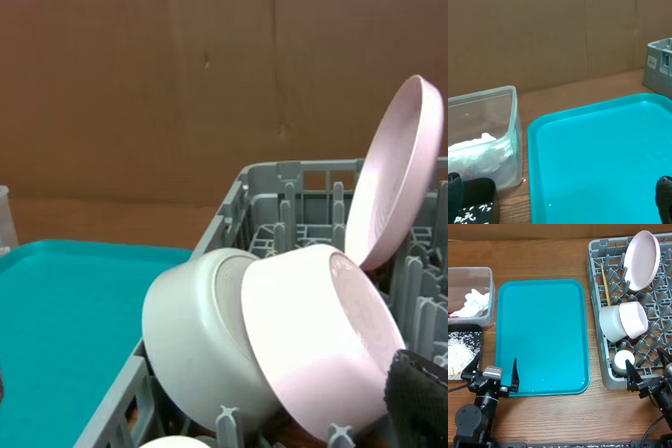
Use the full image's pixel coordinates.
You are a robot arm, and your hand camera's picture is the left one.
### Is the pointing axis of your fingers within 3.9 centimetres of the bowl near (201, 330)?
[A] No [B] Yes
A

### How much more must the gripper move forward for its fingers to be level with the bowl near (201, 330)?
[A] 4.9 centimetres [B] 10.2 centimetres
B

